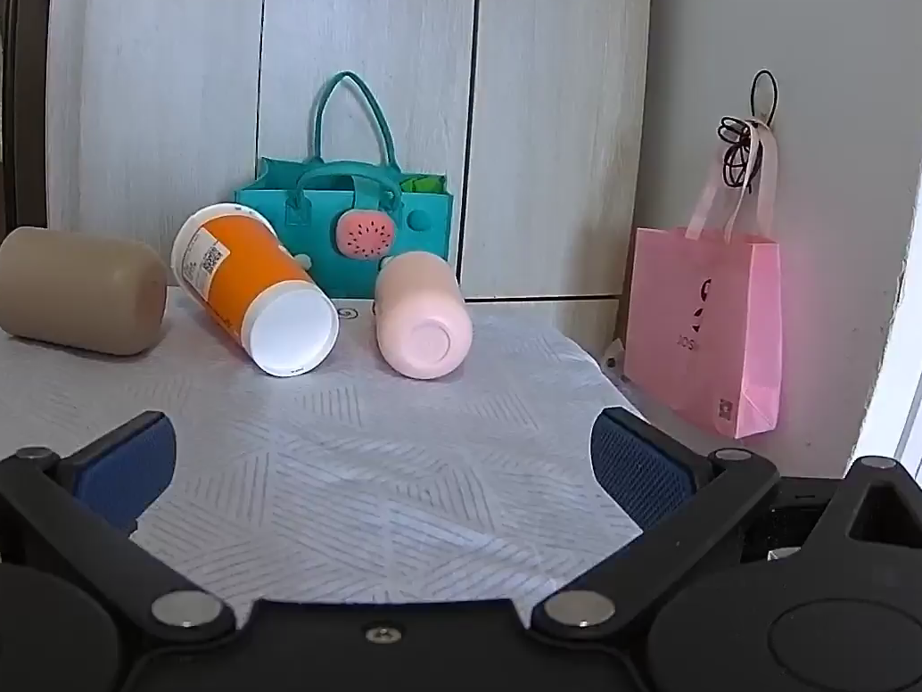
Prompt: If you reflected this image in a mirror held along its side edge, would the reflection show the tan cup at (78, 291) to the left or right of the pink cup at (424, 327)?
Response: right

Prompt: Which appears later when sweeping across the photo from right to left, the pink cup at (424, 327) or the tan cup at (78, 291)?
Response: the tan cup

